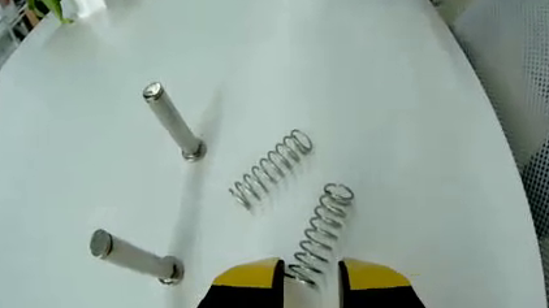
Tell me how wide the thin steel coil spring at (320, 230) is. 1.8 cm
